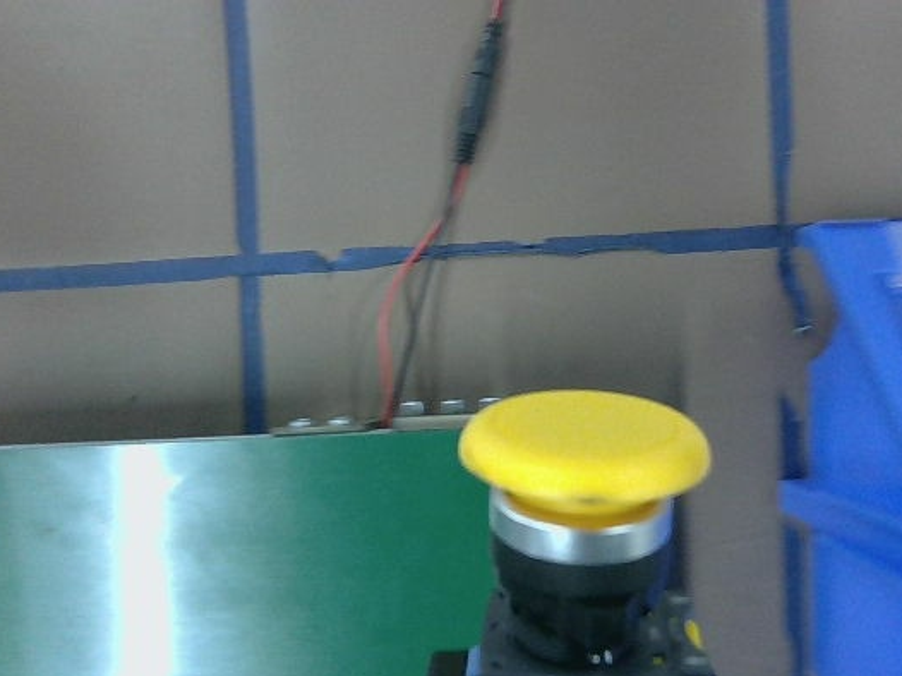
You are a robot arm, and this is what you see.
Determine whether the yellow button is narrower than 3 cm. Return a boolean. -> false
